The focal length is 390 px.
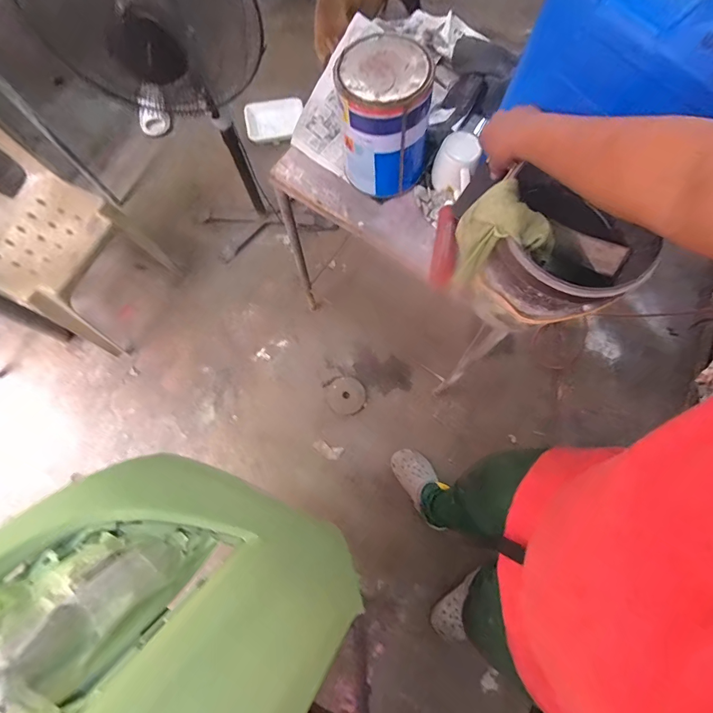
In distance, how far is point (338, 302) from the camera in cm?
153.5

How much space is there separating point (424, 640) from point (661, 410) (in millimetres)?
1147

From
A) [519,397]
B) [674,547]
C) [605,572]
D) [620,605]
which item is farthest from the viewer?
[519,397]

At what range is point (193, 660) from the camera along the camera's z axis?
24.32 inches

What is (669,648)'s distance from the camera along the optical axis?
0.241 meters

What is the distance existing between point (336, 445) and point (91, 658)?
0.968 meters

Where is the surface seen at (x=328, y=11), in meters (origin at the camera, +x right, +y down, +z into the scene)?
(-0.105, -1.275, 1.452)

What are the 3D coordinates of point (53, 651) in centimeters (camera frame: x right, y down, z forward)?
(-34.3, 33.3, 44.4)

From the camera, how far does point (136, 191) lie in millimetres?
1687

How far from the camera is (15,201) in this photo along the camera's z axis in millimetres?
1224

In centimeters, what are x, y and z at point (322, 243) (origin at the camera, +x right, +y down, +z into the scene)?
(-14.5, -47.9, 166.6)

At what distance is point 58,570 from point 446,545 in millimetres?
1144

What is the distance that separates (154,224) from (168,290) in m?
0.376

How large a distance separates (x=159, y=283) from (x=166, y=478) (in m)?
1.088

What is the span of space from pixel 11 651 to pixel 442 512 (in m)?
1.015

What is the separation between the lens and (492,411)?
143.4 centimetres

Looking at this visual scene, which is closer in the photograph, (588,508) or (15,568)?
(588,508)

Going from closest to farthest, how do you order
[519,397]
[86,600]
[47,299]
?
[86,600] < [47,299] < [519,397]

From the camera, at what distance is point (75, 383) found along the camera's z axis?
1.455 metres

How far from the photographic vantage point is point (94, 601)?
1.590ft

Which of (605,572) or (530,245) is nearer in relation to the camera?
(605,572)

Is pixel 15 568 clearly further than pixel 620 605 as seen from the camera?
Yes

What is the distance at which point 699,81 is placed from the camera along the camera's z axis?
17.91 inches
